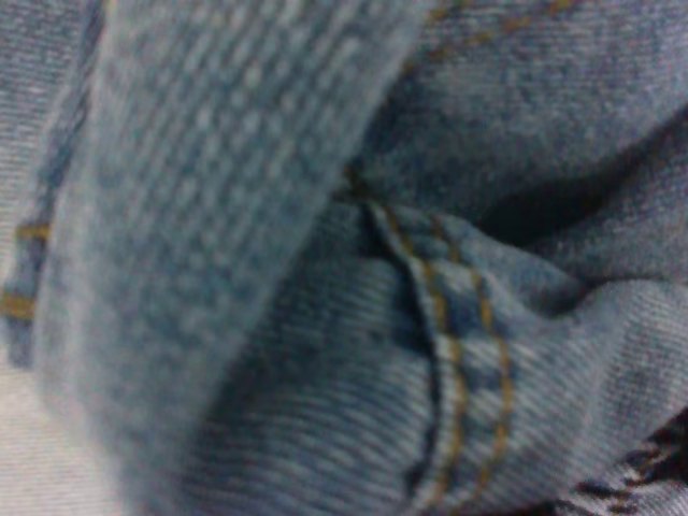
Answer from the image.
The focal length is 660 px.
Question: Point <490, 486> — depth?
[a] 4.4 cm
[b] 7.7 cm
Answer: [b] 7.7 cm

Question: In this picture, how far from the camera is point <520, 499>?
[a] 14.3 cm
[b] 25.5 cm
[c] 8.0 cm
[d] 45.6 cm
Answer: [c] 8.0 cm

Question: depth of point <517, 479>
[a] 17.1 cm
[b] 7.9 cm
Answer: [b] 7.9 cm

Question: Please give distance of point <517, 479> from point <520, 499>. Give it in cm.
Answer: 0.3 cm

